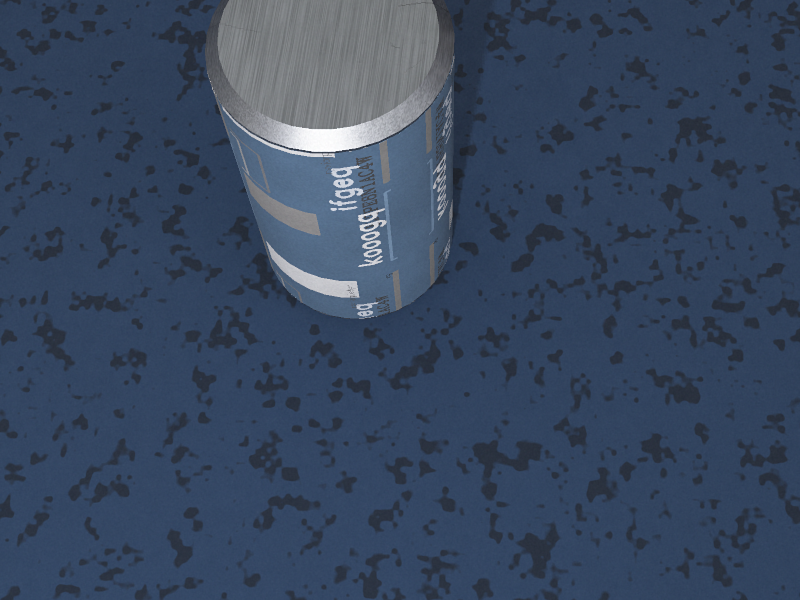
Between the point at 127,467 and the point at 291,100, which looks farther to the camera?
the point at 127,467

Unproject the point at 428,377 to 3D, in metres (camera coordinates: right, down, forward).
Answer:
(0.010, 0.026, 0.395)

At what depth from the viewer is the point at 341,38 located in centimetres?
30.3

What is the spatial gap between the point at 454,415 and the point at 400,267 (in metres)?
0.056

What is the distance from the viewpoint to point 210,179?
0.427 metres

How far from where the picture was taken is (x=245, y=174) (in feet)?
1.096

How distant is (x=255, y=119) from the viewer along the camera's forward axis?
296 millimetres

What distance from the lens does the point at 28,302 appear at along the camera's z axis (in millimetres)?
411

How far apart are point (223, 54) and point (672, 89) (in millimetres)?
199

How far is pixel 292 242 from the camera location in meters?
0.353

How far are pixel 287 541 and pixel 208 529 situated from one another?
0.026m

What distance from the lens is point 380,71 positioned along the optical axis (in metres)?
0.298

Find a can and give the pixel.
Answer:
(342, 142)

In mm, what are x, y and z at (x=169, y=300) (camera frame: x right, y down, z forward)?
(-81, 0, 409)

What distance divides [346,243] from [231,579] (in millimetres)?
115

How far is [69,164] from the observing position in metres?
0.432

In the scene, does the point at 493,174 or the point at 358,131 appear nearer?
the point at 358,131
